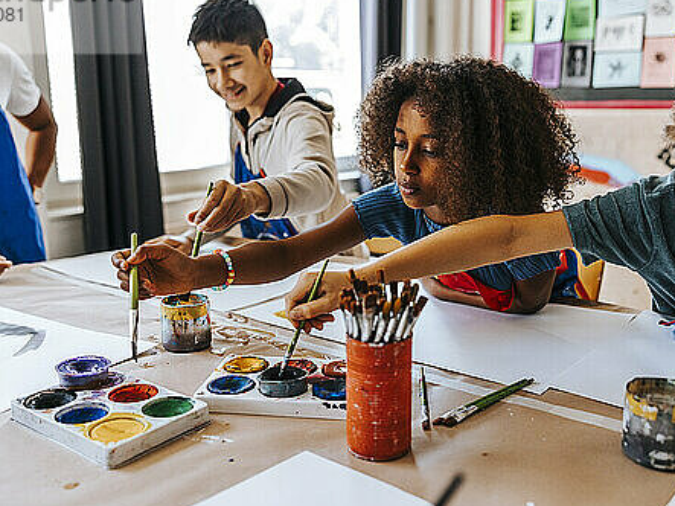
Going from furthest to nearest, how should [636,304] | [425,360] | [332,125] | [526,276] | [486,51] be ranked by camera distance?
[486,51] → [636,304] → [332,125] → [526,276] → [425,360]

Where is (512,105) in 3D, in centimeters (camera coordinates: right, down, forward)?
(28, -23, 111)

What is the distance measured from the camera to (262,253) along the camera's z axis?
1176mm

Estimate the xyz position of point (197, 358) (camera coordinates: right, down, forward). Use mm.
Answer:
(-181, 137, 941)

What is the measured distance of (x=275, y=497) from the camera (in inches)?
23.9

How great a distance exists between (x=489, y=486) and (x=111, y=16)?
1.60 m

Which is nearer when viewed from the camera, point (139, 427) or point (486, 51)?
point (139, 427)

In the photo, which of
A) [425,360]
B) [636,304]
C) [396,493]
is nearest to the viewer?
[396,493]

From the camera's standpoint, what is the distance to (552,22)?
2.45 metres

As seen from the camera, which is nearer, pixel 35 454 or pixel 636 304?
pixel 35 454

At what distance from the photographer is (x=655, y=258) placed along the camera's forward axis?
0.95m

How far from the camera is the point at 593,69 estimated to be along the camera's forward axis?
2.39 meters

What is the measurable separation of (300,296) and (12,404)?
0.33 metres

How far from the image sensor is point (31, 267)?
4.75 feet

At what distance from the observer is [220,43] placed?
1584mm

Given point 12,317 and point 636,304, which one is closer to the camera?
point 12,317

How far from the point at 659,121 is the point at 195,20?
1491 millimetres

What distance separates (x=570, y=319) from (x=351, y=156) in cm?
173

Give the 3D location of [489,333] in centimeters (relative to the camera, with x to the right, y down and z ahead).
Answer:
(22, 12, 103)

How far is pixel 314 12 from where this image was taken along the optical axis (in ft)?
8.13

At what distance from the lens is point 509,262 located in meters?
1.12

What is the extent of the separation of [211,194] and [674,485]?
0.78 m

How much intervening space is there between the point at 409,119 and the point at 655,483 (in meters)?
0.65
